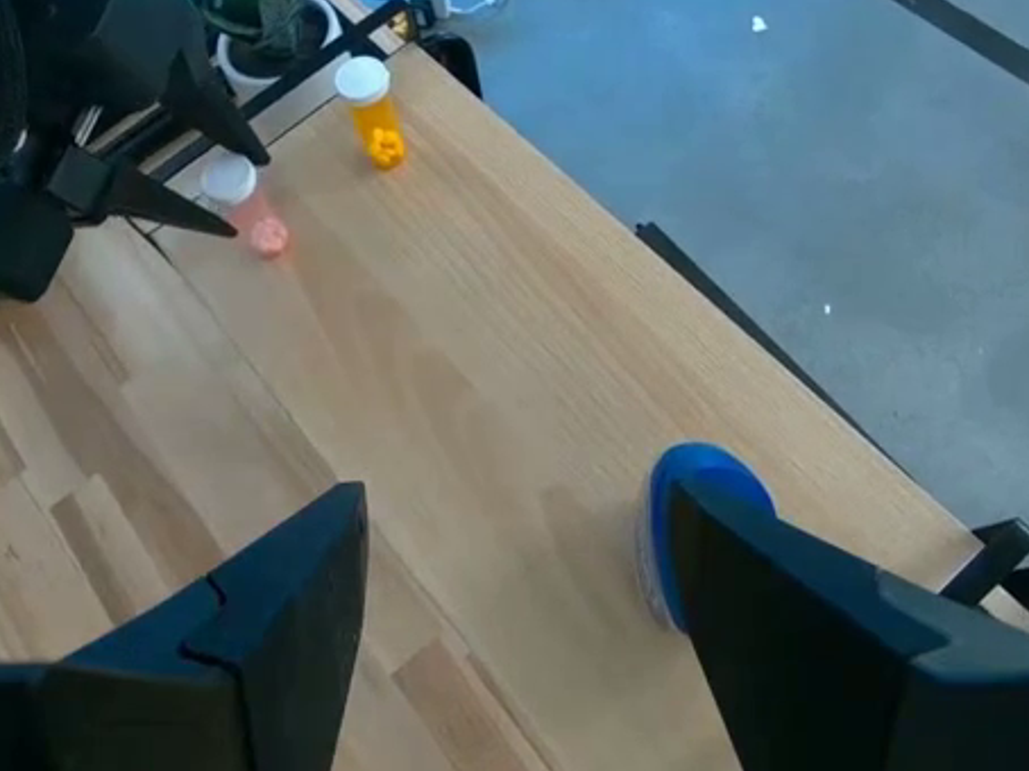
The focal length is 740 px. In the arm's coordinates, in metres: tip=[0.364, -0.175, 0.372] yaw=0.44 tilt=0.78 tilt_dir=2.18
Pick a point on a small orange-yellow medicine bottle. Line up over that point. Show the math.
Small orange-yellow medicine bottle: at (361, 78)
Going straight down, the gripper lands at: (566, 634)
Offset right in the picture ≈ -0.085 m
Offset up in the picture ≈ 0.258 m
Picture right, in the arm's axes = (cos(yaw), sin(yaw)) = (cos(0.44), sin(0.44)) = (0.905, 0.426)
Picture up, in the arm's axes = (-sin(yaw), cos(yaw)) = (-0.426, 0.905)
Move = offset right × picture right + offset up × picture up = -0.085 × (0.905, 0.426) + 0.258 × (-0.426, 0.905) = (-0.187, 0.197) m
New position = tip + move = (0.364, -0.175) + (-0.187, 0.197) = (0.177, 0.022) m
Distance to move = √((-0.187)² + 0.197²) = 0.272 m
Lined up already (within 0.02 m)? 0.272 ≥ 0.02, so no
